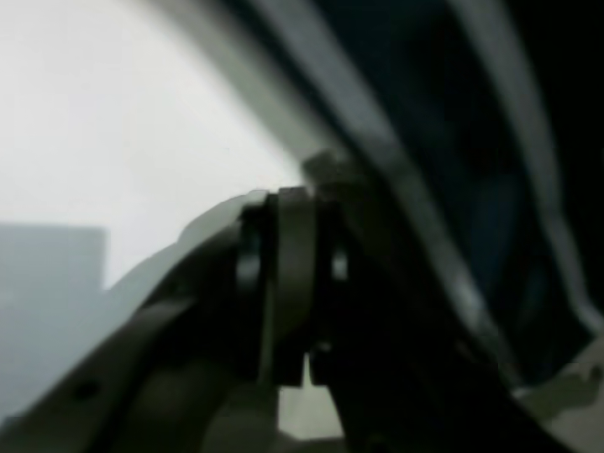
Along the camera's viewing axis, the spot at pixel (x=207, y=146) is 5 inches out.
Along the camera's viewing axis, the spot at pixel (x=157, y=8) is 4 inches out.
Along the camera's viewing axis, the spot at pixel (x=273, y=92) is 5 inches out.
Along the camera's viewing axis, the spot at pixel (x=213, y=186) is 5 inches out.
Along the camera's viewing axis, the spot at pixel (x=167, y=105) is 5 inches out.
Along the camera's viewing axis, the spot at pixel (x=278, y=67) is 5 inches out.
